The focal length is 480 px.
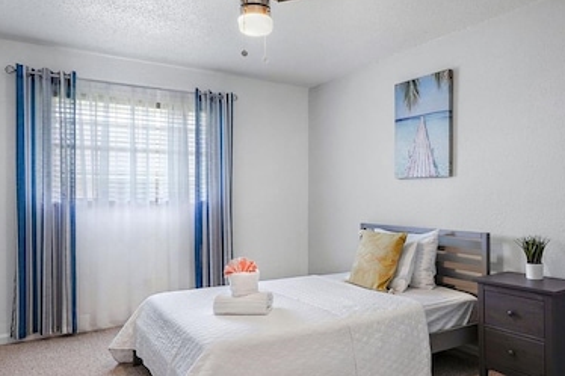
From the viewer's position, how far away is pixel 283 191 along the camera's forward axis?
570cm

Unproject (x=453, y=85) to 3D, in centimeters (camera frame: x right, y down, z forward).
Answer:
(140, -84, 374)

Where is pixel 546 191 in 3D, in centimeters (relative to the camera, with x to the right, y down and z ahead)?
(179, 2, 302)

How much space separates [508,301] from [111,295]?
3.64m

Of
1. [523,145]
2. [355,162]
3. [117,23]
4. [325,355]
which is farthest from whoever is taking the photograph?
[355,162]

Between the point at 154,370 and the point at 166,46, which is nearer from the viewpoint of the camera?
the point at 154,370

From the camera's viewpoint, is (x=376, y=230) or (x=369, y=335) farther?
(x=376, y=230)

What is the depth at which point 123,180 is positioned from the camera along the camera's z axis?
4855mm

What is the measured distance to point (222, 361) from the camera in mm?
2425

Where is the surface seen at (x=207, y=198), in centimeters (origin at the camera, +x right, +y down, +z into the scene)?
(-76, 11, 514)

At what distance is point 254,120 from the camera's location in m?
5.53

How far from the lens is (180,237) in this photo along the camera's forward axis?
5099mm

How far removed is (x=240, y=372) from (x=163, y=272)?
9.05 ft

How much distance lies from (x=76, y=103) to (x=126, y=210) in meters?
1.08

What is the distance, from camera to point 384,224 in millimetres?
4489

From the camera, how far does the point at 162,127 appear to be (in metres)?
5.03

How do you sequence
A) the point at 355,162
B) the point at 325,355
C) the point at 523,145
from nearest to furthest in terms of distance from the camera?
1. the point at 325,355
2. the point at 523,145
3. the point at 355,162

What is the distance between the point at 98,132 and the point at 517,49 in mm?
3747

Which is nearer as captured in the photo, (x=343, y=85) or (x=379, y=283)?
(x=379, y=283)

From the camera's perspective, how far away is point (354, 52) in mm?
4371

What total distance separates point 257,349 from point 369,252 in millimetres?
1523

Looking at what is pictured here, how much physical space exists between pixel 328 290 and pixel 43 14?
2.94 m

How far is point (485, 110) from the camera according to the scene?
348 centimetres
